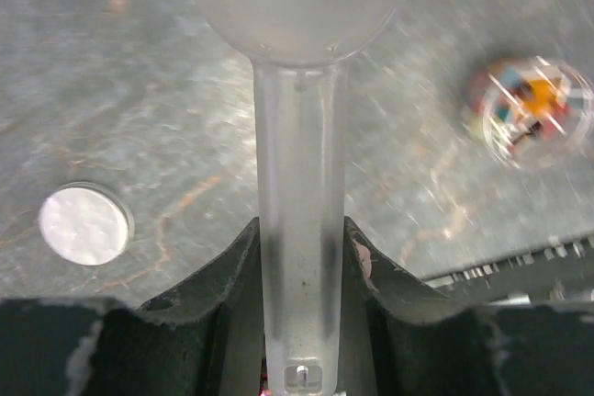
The physical width of the round silver lid located at (84, 225) comes out to 83 mm.
Along the camera's viewing axis, the round silver lid located at (84, 225) is 375 mm out.
Measured from the camera, the translucent plastic spoon located at (297, 139) is 107 mm away.
